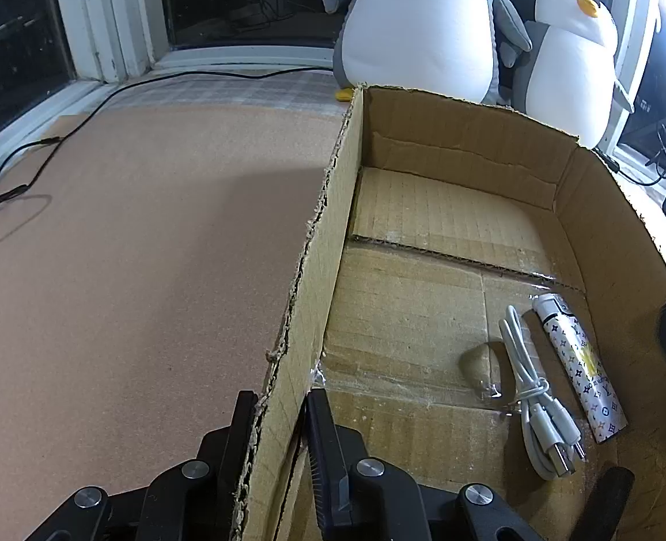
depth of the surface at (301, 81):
39.1 centimeters.
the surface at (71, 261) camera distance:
17.3 centimeters.
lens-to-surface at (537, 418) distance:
11.4 centimeters.
